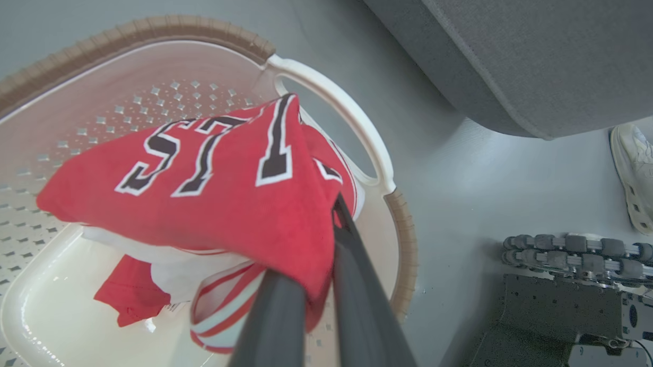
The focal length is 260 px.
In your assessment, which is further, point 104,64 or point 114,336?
point 114,336

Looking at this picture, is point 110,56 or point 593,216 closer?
point 110,56

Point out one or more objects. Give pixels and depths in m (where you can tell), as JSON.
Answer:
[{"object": "seat", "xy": [516, 58], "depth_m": 0.247}, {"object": "basket", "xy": [145, 32], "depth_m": 0.127}, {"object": "jersey", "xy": [214, 195]}]

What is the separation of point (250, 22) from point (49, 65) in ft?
0.825

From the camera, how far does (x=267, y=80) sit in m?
0.160

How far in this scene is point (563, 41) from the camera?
215 mm

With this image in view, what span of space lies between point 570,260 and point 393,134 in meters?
0.266

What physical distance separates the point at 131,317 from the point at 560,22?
450 millimetres

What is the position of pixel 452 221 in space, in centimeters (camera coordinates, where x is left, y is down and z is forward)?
(-19.6, 5.9, 40.3)

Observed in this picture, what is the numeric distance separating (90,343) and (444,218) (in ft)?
1.415

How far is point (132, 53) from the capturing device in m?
0.134

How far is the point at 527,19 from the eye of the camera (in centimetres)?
22.0

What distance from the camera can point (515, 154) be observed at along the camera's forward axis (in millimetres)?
487

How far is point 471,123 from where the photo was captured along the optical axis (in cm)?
44.6

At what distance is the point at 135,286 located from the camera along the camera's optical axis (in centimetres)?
22.5

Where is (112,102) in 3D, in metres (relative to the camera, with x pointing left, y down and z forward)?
(0.132, -0.050, 0.153)

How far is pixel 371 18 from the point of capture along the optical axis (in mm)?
388

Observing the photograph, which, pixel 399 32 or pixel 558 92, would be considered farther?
pixel 399 32
